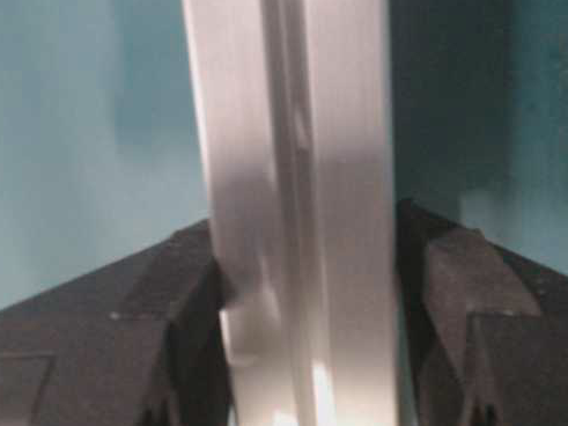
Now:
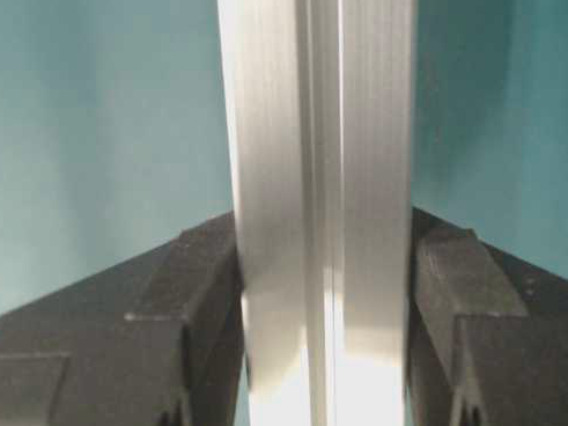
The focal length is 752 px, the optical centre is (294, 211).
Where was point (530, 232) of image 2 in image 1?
out of view
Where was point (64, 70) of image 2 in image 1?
[15, 127]
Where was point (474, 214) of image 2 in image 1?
out of view
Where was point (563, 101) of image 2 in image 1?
out of view
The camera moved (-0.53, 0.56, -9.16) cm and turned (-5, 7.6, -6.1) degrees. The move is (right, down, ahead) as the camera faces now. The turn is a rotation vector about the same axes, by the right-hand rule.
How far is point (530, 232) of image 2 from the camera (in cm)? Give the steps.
In image 1: out of view, so can't triangulate
Depth ≈ 27.3 cm
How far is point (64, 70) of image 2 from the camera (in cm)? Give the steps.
In image 1: (15, 127)
Lens distortion: small
Without the rotation = (15, 127) rotated by (5, -7.6, 6.1) degrees = (-95, 15)
Parallax in x = -95 − 64 = -159 px
Pixels from centre = -95 − 294 = -389 px
Depth = (focal length × move right − pixels from centre × move ahead) ÷ parallax = (752 × (-0.53) − (-389) × (-9.16)) ÷ (-159) = (-398.56 − 3563.24) ÷ (-159) = -3961.8 ÷ (-159) = 24.9 cm
